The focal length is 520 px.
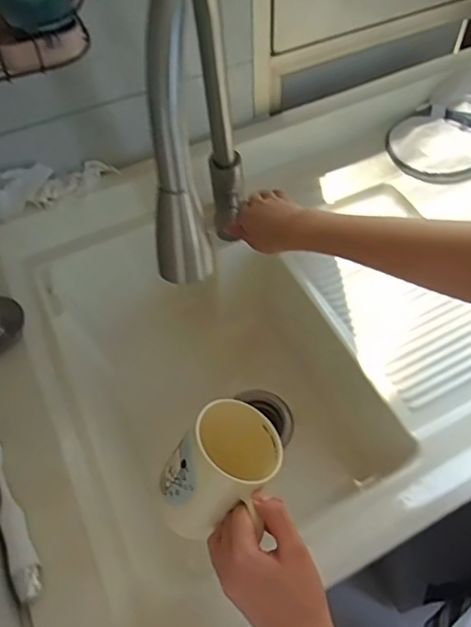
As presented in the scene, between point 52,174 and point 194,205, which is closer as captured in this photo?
point 194,205

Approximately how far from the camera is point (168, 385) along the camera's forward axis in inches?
33.39

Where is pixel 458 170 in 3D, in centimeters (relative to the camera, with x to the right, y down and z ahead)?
(35.3, -22.5, 80.3)

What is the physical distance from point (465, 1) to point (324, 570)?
91.9 centimetres

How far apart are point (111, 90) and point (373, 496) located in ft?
1.905

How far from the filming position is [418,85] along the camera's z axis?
2.862ft

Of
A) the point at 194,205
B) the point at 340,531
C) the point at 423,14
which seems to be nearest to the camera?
the point at 194,205

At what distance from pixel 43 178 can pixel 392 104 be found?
57.5 centimetres

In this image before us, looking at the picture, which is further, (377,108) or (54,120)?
(377,108)

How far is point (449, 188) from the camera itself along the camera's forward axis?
2.612 feet

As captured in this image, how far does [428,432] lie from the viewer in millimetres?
595

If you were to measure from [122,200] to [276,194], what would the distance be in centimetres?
23.8

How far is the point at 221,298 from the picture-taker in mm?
880

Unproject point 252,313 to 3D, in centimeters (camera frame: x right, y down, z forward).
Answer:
(2.8, 0.0, 87.7)

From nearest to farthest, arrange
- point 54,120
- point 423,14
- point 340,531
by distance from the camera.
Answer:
point 340,531
point 54,120
point 423,14

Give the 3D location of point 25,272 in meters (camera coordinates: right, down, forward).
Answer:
(-0.283, -0.056, 0.723)

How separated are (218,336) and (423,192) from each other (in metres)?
0.402

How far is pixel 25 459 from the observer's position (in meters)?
0.578

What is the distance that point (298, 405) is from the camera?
816 millimetres

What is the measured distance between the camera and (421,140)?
83.4cm

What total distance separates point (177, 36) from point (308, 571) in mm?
396

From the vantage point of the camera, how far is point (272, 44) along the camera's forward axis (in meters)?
0.724

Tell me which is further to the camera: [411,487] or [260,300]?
[260,300]
